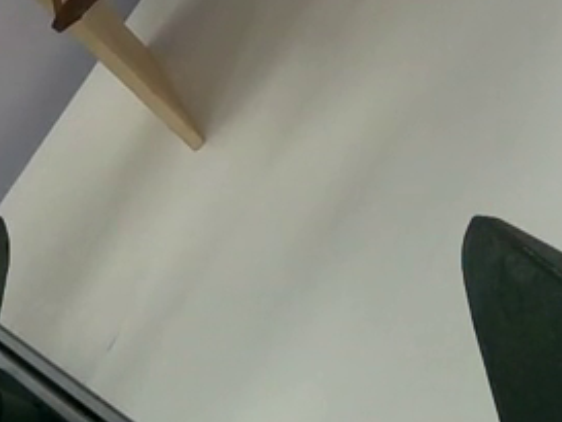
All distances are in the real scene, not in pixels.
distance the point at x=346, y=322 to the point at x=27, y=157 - 0.534 m.
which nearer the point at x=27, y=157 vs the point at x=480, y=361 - The point at x=480, y=361.
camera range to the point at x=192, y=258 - 0.742 m.
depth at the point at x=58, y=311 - 0.794 m.
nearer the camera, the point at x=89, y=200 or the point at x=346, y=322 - The point at x=346, y=322.
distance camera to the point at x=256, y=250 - 0.708 m.
